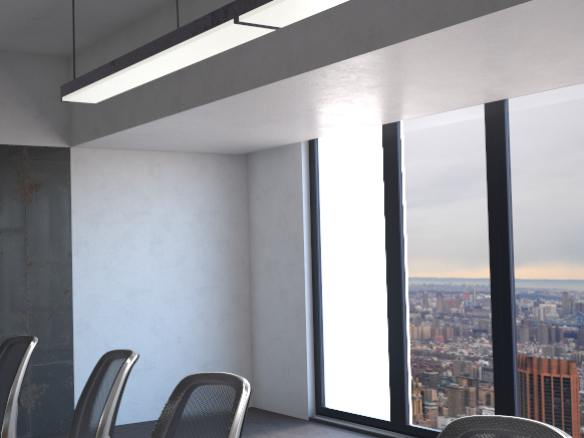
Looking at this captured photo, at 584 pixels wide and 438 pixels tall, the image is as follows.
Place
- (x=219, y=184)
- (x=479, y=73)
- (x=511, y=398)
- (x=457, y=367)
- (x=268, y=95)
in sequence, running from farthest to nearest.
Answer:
(x=219, y=184), (x=457, y=367), (x=511, y=398), (x=268, y=95), (x=479, y=73)

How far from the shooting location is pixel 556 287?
5961 millimetres

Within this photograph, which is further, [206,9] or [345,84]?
[206,9]

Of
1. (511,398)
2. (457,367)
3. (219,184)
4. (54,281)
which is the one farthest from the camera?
(219,184)

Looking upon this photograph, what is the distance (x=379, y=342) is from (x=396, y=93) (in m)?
2.54

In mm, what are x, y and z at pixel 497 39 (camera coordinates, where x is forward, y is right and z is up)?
(4319, 994, 870)

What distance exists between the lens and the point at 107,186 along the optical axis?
8196 mm

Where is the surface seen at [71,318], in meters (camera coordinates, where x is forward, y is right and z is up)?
(7.94, -1.97, -0.89)

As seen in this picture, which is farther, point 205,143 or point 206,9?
point 205,143

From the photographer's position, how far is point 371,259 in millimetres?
7560

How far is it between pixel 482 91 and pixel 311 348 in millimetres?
3360

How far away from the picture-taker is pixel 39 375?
7.75m

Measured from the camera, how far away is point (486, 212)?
648 centimetres

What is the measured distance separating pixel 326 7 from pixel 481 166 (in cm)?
344

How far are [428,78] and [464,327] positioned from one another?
2.22 m

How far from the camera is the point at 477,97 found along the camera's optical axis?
5.95 metres

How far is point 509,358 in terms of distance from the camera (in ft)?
20.6

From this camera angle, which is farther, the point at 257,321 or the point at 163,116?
the point at 257,321

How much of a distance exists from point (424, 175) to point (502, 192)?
0.83 meters

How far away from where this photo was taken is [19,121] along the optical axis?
7762 mm

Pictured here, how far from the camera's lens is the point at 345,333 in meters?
7.86

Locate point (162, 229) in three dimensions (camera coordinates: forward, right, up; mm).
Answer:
(8487, -1241, -96)

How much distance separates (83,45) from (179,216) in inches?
75.1
